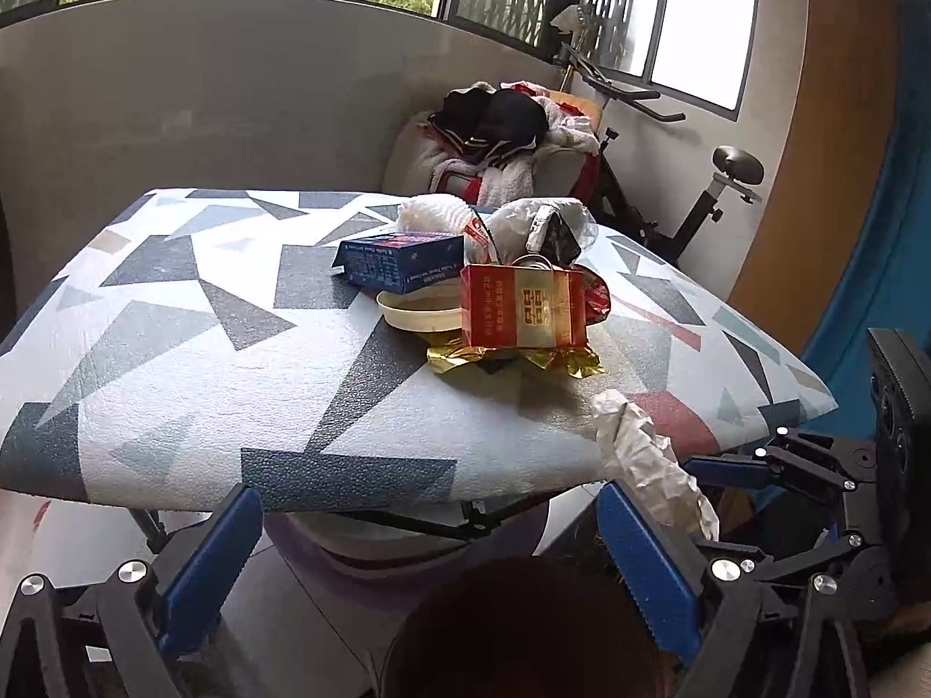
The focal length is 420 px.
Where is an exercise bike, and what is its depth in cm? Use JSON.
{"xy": [738, 170], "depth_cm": 99.1}
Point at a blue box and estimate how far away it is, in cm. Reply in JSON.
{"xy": [386, 262], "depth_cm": 33.0}
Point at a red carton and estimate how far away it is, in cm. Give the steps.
Pixel: (514, 308)
Edge pixels: (523, 268), (523, 347)
Apparent span = 347 - 268 = 79 px
Physical span: about 5.5 cm
Depth = focal length * physical span / apparent span = 420 * 5.5 / 79 = 29.2 cm
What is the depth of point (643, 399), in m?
0.31
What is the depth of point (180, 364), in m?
0.25
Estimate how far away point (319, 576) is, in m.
0.62
